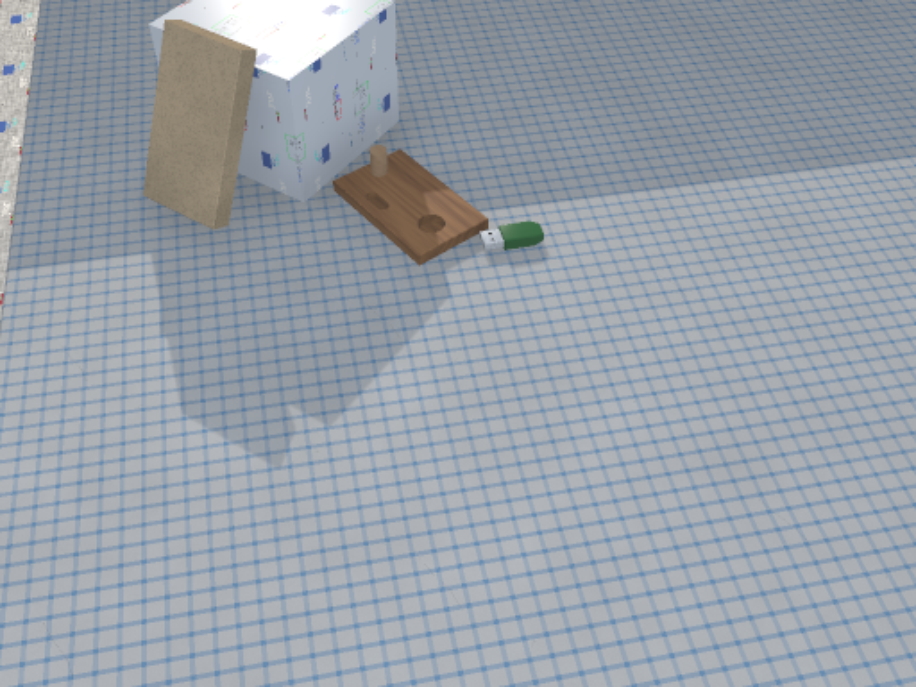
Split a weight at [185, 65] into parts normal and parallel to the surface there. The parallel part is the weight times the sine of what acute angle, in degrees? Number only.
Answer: 65
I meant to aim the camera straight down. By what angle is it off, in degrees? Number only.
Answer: 42
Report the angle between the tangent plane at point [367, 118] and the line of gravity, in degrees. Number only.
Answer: 0
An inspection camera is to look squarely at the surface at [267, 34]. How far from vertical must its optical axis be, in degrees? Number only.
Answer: 0
